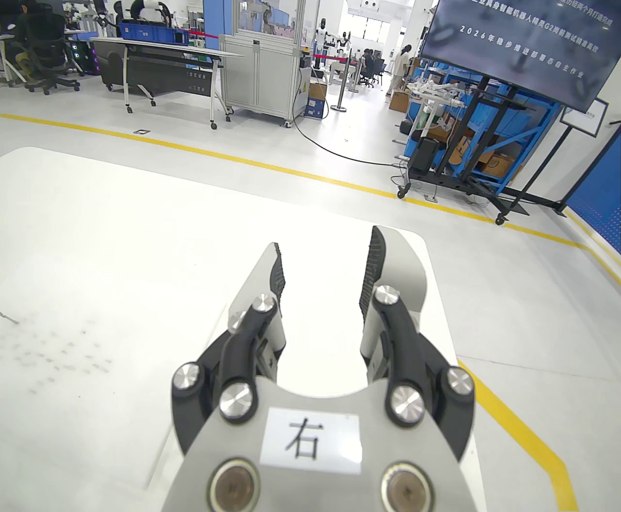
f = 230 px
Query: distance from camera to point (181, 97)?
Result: It's about 124.8 inches away.
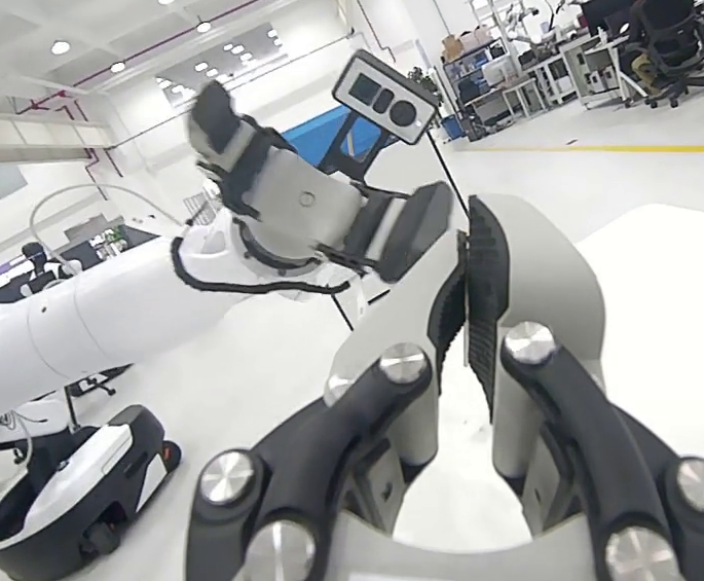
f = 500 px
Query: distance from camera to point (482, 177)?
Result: It's about 179.5 inches away.
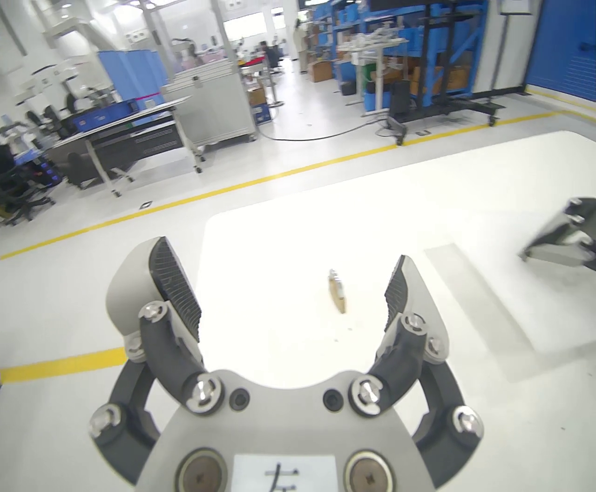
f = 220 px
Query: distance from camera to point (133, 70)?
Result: It's about 192.3 inches away.
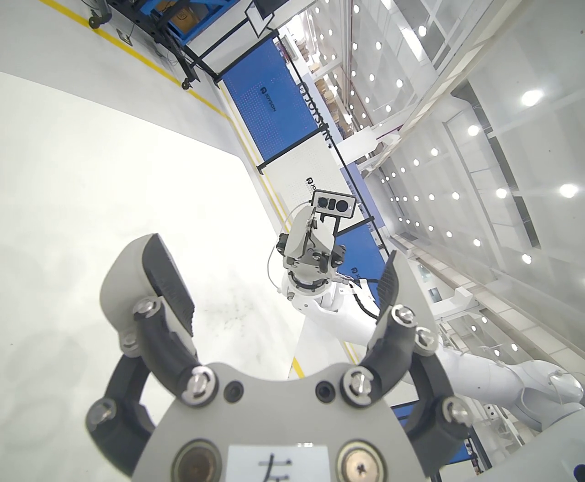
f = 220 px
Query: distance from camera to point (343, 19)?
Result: It's about 184.0 inches away.
